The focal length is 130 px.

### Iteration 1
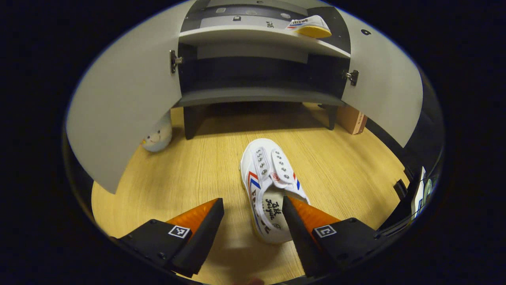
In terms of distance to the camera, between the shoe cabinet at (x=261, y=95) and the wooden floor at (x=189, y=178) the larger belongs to the shoe cabinet.

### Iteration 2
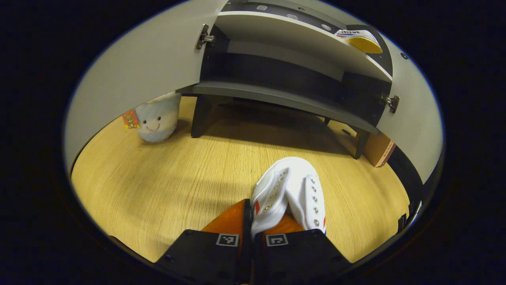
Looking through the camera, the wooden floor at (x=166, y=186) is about 15.2 cm away.
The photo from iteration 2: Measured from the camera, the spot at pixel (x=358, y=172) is 24.6 cm away.
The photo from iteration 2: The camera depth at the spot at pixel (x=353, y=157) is 30.3 cm.
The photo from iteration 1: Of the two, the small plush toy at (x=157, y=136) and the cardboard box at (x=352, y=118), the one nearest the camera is the small plush toy.
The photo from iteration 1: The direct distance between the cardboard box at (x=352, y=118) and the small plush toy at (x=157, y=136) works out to 63.7 cm.
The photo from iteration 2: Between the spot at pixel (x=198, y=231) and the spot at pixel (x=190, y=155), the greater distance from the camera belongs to the spot at pixel (x=190, y=155).
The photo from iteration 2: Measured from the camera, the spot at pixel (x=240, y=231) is 7.5 cm away.
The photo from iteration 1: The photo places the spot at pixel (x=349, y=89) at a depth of 26.3 cm.
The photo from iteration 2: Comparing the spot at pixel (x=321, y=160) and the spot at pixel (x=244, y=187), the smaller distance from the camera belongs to the spot at pixel (x=244, y=187).
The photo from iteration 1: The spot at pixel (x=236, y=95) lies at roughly 27.9 cm from the camera.
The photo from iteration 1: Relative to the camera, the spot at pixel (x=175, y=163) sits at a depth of 25.7 cm.
